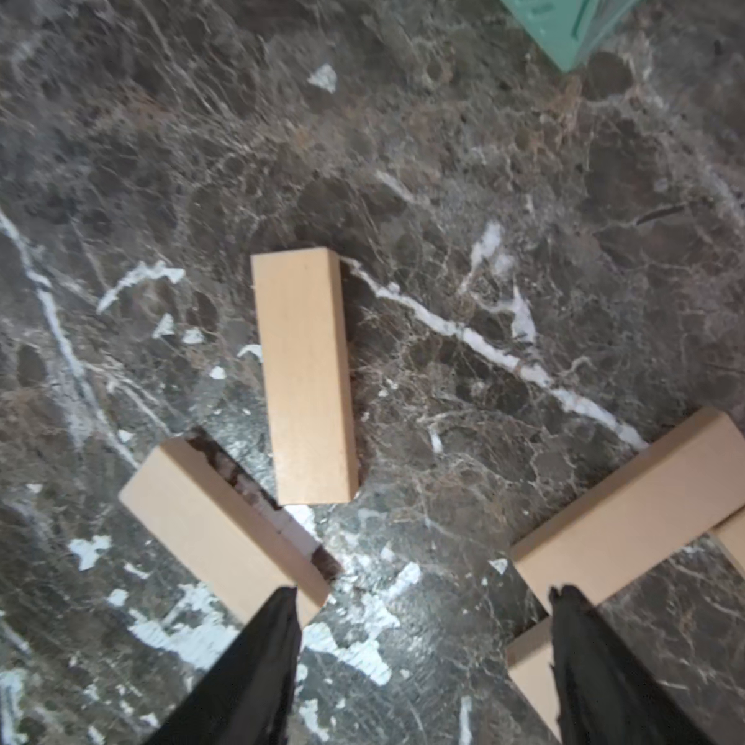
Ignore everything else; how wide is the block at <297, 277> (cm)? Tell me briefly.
The block at <297, 277> measures 3.2 cm across.
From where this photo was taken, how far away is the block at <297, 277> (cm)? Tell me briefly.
In this image, the depth of the block at <297, 277> is roughly 15.2 cm.
